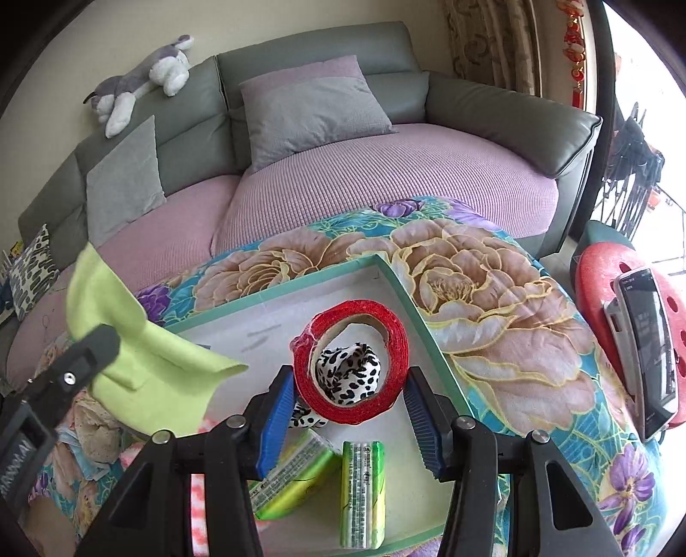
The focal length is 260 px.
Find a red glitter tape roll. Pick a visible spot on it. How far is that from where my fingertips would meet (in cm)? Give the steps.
Where the fingertips would meet: at (349, 375), depth: about 12.9 cm
Red glitter tape roll: at (329, 324), depth: about 12.2 cm
Forward = object depth - fingertip depth = 12.2 - 12.9 = -0.7 cm
Right of the fingertips: about -0.9 cm
Down from the fingertips: about -2.7 cm
Total distance = sqrt(forward^2 + right^2 + down^2) = sqrt((-0.7)^2 + (-0.9)^2 + (-2.7)^2) = 2.9 cm
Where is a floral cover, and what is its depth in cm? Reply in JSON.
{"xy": [530, 364], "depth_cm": 16.4}
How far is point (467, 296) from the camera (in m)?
0.226
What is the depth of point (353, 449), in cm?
12.7
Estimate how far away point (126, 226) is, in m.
0.596
